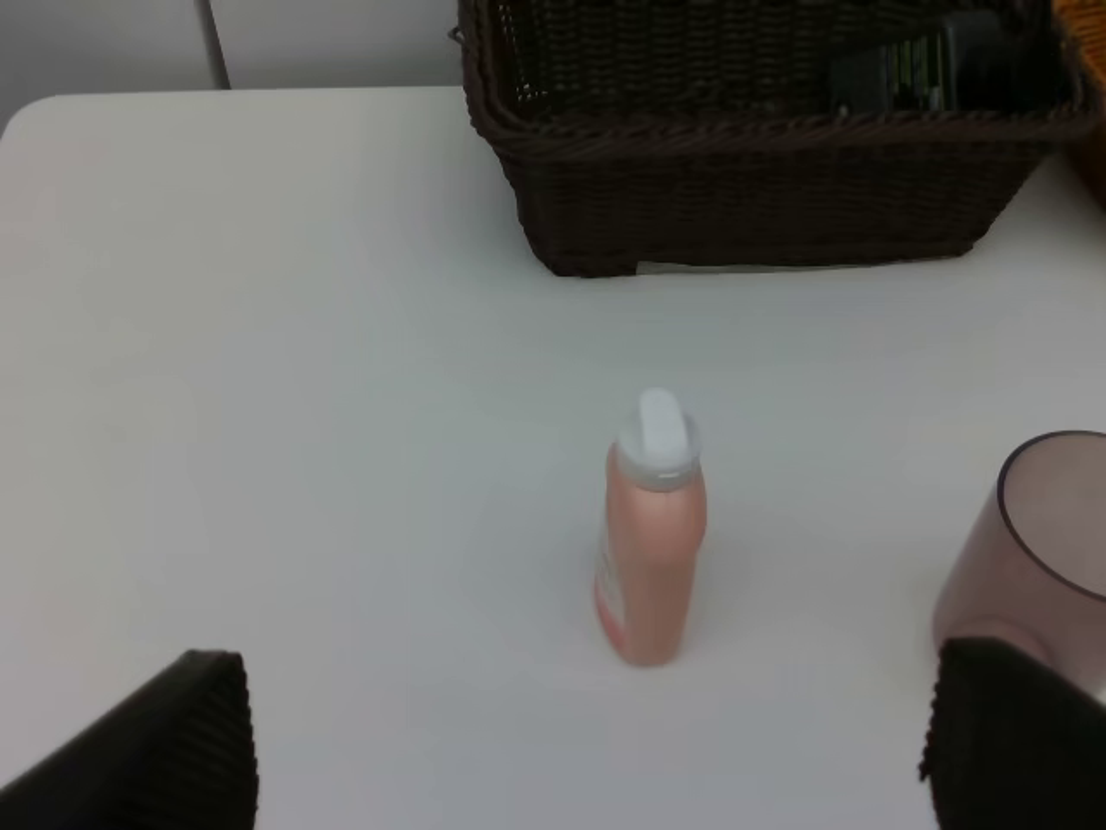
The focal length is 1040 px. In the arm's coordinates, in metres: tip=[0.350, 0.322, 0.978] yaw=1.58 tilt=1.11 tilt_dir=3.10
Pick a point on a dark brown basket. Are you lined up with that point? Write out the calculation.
Dark brown basket: at (742, 189)
Spot straight below the gripper: below the picture
Error right in the picture: about 0.101 m
Error up in the picture: about 0.336 m
Picture right, in the arm's axes = (cos(yaw), sin(yaw)) = (cos(1.58), sin(1.58)) = (-0.009, 1.000)
Picture up, in the arm's axes = (-sin(yaw), cos(yaw)) = (-1.000, -0.009)
Move = error right * picture right + error up * picture up = 0.101 * (-0.009, 1.000) + 0.336 * (-1.000, -0.009) = (-0.337, 0.098) m
New position = tip + move = (0.350, 0.322) + (-0.337, 0.098) = (0.013, 0.420) m
Distance to move = sqrt((-0.337)^2 + 0.098^2) = 0.351 m
Lined up (within 0.02 m)? 0.351 >= 0.02, so no
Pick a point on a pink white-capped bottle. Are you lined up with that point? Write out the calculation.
Pink white-capped bottle: at (650, 555)
Spot straight below the gripper: below the picture
Error right in the picture: about 0.044 m
Error up in the picture: about 0.132 m
Picture right, in the arm's axes = (cos(yaw), sin(yaw)) = (cos(1.58), sin(1.58)) = (-0.009, 1.000)
Picture up, in the arm's axes = (-sin(yaw), cos(yaw)) = (-1.000, -0.009)
Move = error right * picture right + error up * picture up = 0.044 * (-0.009, 1.000) + 0.132 * (-1.000, -0.009) = (-0.132, 0.043) m
New position = tip + move = (0.350, 0.322) + (-0.132, 0.043) = (0.218, 0.365) m
Distance to move = sqrt((-0.132)^2 + 0.043^2) = 0.139 m
Lined up (within 0.02 m)? 0.139 >= 0.02, so no
